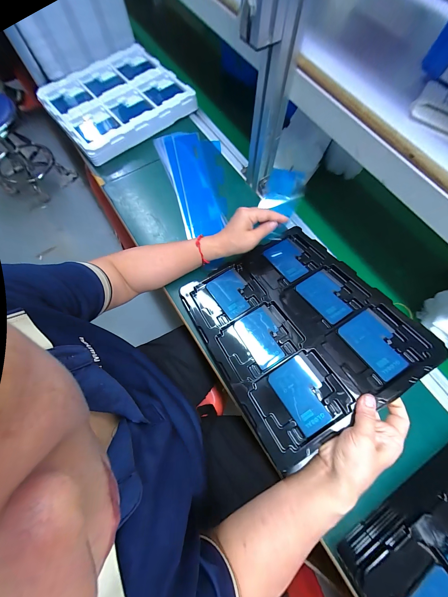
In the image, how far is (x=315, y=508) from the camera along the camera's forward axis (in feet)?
0.865

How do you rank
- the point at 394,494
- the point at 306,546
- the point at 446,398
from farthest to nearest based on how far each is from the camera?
the point at 446,398
the point at 394,494
the point at 306,546

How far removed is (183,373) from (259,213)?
1.297ft

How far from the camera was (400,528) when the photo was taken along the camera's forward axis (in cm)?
30.0

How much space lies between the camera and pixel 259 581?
0.850 ft

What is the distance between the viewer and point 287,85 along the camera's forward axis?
0.336 meters

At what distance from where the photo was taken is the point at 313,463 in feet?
0.966

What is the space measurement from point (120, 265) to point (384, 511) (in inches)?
22.83

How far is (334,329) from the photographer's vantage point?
0.344m

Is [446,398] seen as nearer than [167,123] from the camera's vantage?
Yes

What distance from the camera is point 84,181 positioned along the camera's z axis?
143.4cm

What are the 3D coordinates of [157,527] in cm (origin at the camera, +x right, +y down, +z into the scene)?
(-5.7, 19.6, 18.9)

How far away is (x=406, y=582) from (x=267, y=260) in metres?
0.487

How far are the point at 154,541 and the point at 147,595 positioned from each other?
0.096ft

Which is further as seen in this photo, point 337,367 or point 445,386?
point 445,386

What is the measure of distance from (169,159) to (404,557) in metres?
0.844

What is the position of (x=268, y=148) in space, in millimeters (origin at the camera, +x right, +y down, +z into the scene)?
(86, -294, 432)

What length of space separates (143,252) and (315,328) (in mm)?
328

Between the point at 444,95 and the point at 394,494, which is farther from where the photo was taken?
the point at 394,494

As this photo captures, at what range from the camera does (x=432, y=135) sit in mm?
269

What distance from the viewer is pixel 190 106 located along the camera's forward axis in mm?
581

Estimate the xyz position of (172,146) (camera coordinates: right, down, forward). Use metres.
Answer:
(-0.134, -0.401, 0.581)

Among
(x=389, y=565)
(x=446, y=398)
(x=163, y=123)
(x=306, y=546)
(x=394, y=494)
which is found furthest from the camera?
(x=163, y=123)
